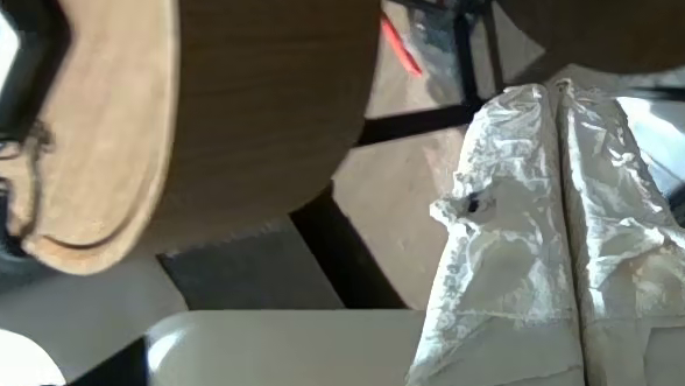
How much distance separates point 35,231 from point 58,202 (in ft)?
0.139

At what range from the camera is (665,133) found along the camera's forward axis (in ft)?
1.912

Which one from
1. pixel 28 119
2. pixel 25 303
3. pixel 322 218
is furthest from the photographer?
pixel 322 218

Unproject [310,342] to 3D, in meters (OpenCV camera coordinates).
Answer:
(-0.015, 0.069, 0.361)

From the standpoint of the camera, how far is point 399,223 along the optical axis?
3.699 feet

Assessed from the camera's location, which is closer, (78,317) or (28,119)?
(28,119)

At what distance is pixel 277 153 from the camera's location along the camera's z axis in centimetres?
51.5

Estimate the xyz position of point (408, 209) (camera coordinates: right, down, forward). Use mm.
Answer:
(93, 24, 1104)

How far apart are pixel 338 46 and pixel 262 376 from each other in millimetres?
232

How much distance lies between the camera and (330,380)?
35.7 cm

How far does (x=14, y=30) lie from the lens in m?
0.495

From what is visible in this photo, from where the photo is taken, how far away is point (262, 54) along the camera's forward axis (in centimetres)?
45.8

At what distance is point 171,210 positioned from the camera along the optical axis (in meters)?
0.490

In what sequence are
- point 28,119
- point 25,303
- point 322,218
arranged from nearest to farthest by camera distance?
point 28,119, point 25,303, point 322,218

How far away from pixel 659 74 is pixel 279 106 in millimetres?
551

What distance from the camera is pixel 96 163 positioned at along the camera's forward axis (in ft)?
1.718

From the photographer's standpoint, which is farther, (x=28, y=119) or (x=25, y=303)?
(x=25, y=303)

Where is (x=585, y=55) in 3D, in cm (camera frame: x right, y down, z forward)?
(30.1, -17.3, 90.8)

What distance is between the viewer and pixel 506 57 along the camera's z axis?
39.31 inches

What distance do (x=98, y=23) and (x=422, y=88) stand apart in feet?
2.006

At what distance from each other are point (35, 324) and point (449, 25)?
60.7 cm

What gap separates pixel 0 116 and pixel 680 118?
49.8 centimetres

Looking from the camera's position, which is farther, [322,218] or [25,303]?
[322,218]
